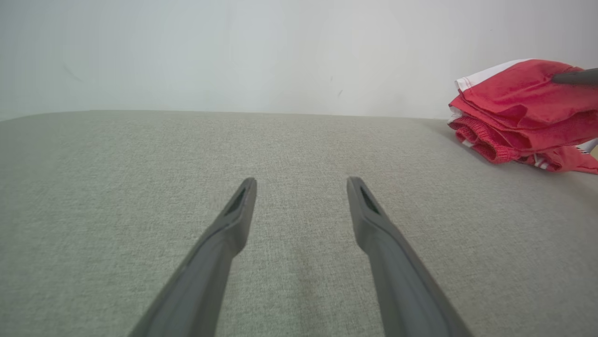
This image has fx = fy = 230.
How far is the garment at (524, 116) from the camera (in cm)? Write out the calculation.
True size ≈ 13.9 cm
Edges: (522, 162), (528, 59)
Apparent size = √((528 - 522)² + (162 - 59)²) = 103 px
Distance from the camera = focal length × true size / apparent size = 230 × 13.9 / 103 = 31.0 cm
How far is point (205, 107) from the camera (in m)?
0.49
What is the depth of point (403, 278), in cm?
6.0
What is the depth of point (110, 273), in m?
0.13
